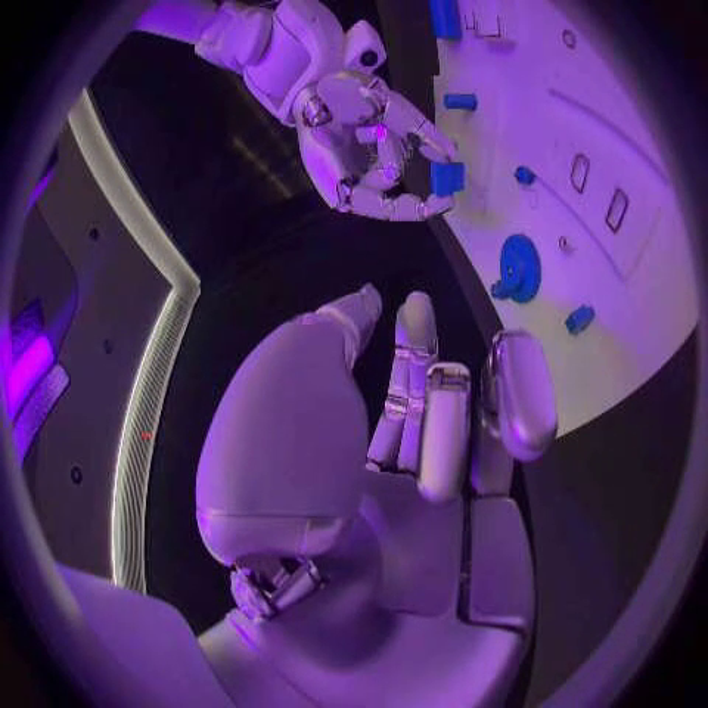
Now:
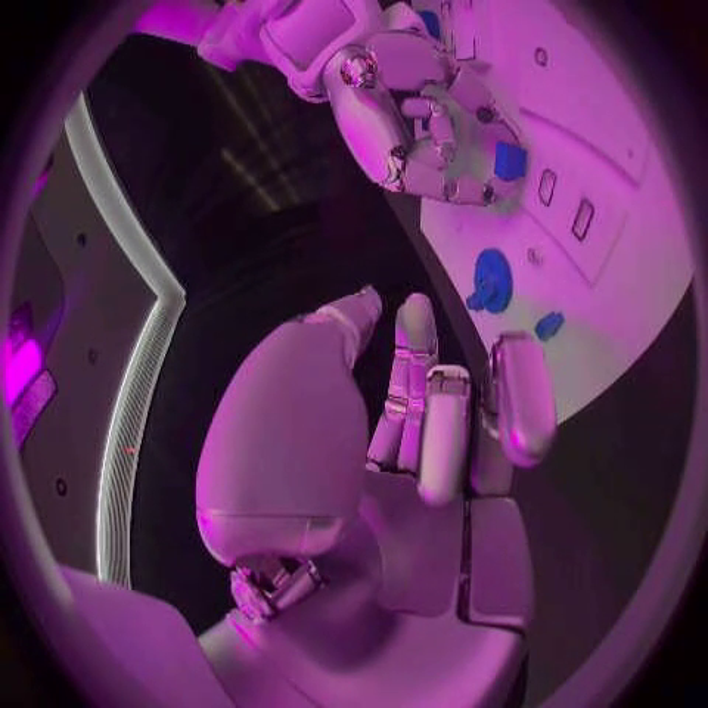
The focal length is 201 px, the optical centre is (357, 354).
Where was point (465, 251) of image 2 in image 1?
[490, 236]
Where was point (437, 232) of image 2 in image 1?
[458, 216]
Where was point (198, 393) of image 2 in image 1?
[213, 380]
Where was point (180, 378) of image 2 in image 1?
[195, 366]
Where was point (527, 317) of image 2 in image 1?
[556, 310]
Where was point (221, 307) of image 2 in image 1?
[236, 295]
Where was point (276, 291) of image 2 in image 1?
[291, 278]
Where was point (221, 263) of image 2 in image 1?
[235, 251]
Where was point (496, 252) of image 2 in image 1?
[524, 239]
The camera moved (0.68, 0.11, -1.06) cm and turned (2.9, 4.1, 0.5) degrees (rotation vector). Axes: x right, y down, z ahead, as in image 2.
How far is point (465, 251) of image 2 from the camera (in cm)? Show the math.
Match in image 1: (490, 236)
Lens distortion: too large to triangulate
Estimated depth ≈ 23.9 cm
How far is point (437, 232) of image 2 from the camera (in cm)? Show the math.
Match in image 1: (458, 216)
Lens distortion: too large to triangulate
Estimated depth ≈ 30.7 cm
